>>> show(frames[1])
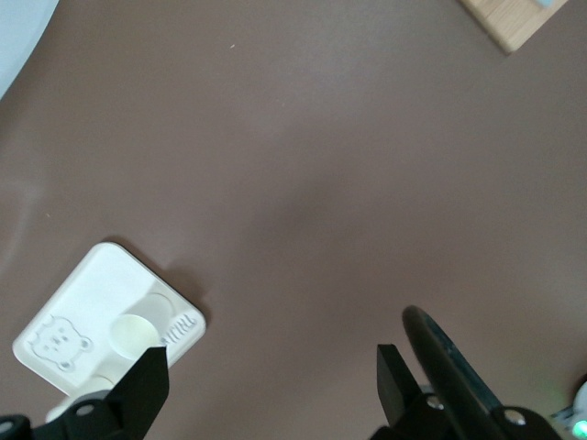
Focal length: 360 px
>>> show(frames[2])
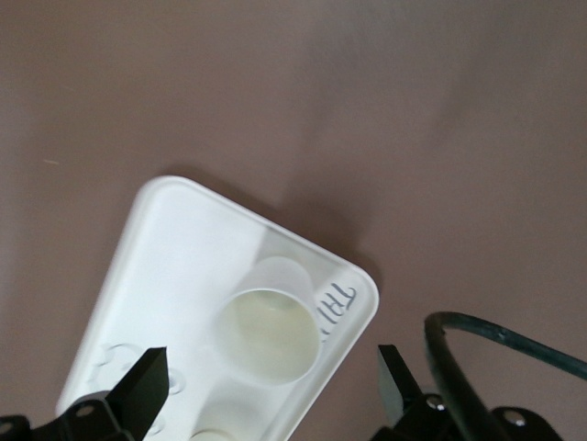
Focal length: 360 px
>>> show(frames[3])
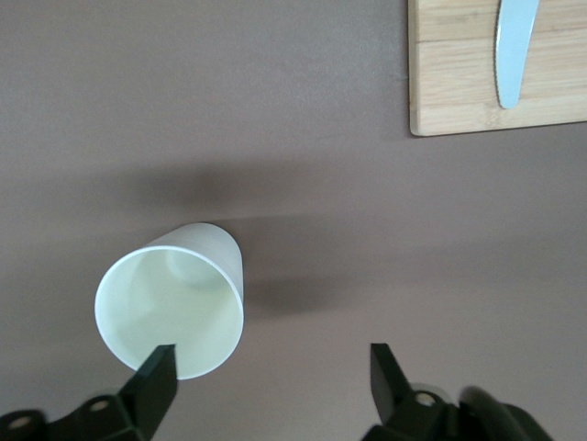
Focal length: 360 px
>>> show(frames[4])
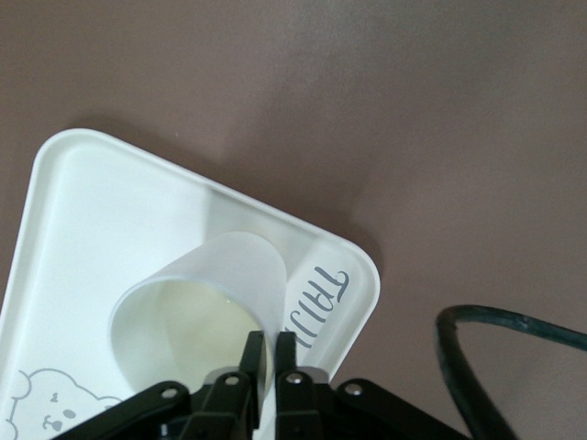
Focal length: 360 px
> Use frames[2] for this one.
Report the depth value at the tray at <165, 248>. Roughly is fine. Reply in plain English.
Estimated at 31 cm.
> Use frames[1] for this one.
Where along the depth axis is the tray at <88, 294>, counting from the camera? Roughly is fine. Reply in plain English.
Close to 58 cm.
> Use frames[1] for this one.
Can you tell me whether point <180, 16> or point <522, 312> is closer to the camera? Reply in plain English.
Going with point <180, 16>.
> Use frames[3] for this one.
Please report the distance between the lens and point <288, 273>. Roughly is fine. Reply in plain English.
Depth: 26 cm.
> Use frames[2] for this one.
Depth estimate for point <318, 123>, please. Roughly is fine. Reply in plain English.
That's 28 cm.
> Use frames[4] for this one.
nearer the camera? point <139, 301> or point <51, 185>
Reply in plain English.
Should be point <139, 301>.
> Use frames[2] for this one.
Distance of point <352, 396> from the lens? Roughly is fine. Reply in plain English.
Point <352, 396> sits about 35 cm away.
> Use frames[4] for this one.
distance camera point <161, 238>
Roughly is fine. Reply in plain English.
22 cm.
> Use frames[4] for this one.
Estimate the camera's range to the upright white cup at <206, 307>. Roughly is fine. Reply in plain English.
21 cm.
